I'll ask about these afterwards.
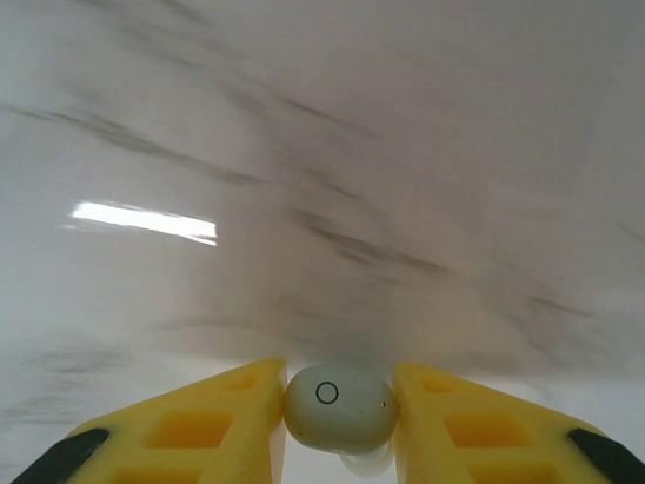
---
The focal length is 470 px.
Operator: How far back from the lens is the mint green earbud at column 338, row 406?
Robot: 8.0cm
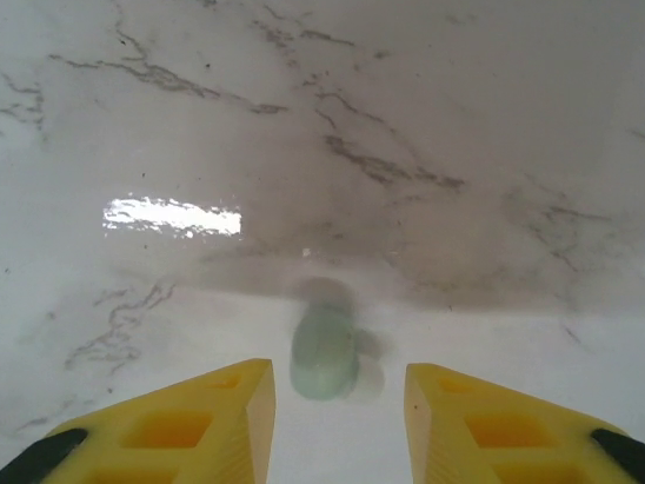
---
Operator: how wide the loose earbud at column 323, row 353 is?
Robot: 1.6cm
